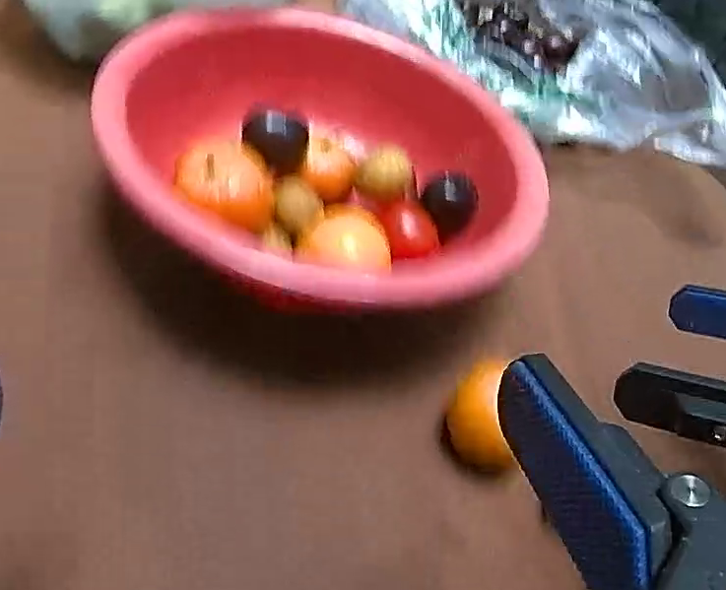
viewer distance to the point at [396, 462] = 8.5 in
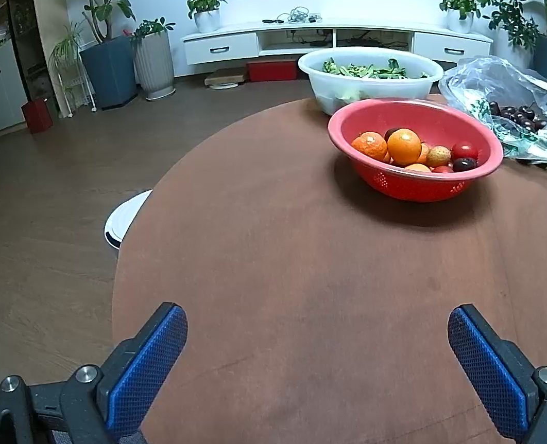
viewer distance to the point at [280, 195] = 13.5 in
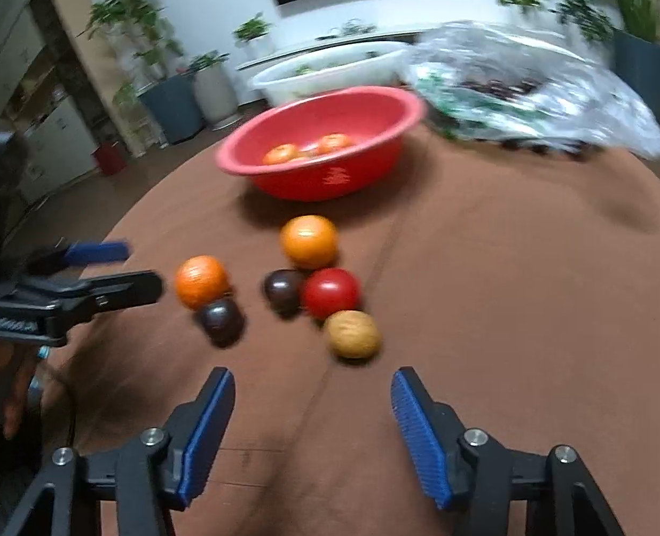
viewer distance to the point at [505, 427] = 4.8 in
